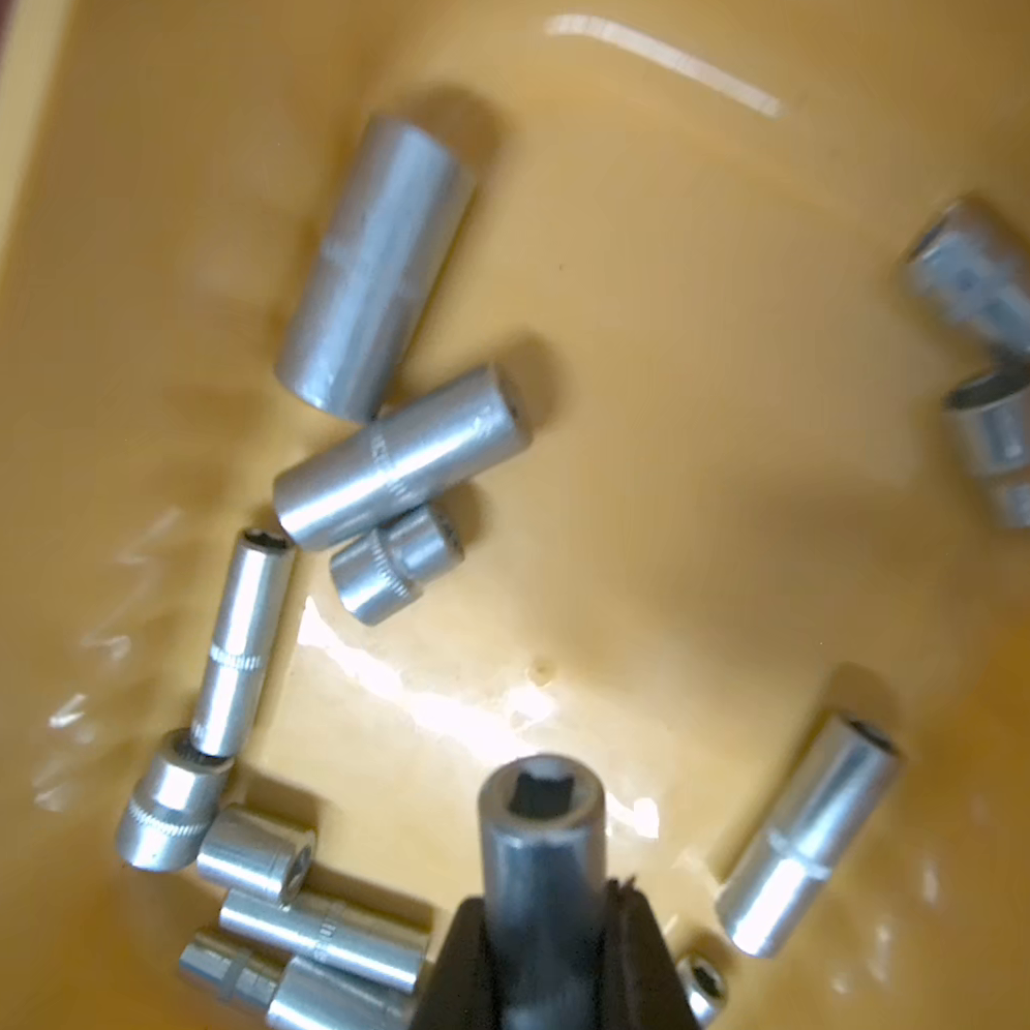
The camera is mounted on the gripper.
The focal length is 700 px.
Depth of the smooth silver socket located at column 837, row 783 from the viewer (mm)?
I'd estimate 128 millimetres.

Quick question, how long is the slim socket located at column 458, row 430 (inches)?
Roughly 1.9 inches.

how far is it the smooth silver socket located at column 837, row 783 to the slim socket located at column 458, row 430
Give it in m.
approx 0.091 metres

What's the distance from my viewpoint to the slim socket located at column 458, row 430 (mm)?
Close to 121 millimetres.

